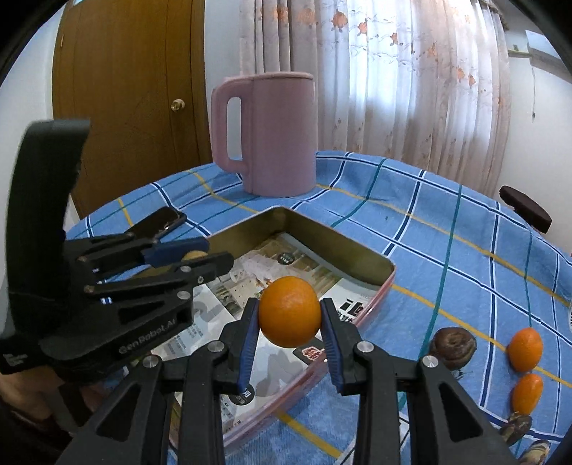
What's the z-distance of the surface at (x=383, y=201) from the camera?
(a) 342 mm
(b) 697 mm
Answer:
a
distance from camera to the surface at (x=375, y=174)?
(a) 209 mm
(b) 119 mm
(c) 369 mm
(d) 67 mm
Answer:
c
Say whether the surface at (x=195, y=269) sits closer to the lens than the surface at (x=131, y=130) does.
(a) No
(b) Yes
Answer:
b
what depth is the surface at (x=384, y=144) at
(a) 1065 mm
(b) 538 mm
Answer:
a
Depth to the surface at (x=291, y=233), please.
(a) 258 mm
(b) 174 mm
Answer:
a
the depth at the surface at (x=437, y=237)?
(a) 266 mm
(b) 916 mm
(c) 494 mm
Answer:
a
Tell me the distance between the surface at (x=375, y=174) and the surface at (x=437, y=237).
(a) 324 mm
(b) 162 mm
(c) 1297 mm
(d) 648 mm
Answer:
b
